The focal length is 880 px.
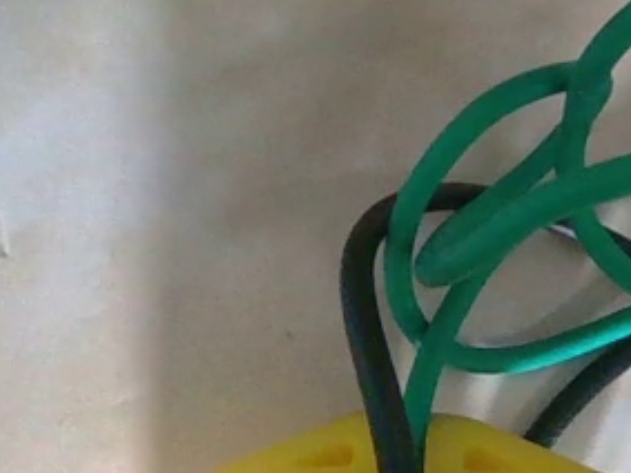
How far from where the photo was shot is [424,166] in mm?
92

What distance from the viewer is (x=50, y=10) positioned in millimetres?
94

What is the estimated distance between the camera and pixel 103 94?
9.5 cm

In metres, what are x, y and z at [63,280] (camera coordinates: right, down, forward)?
(-0.025, 0.004, 0.093)

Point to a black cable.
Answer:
(362, 291)

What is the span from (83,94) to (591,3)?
0.209 ft

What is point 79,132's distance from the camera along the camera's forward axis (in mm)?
94

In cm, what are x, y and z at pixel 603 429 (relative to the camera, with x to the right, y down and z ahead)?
(3.4, 2.3, 10.4)

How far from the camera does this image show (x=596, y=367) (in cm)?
10.3

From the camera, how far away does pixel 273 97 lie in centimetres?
9.9

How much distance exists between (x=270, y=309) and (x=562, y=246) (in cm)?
3.6

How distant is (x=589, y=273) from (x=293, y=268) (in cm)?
3.7

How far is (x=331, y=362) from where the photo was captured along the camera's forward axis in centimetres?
9.8

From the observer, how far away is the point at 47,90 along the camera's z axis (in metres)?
0.094

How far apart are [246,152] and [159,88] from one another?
0.038ft
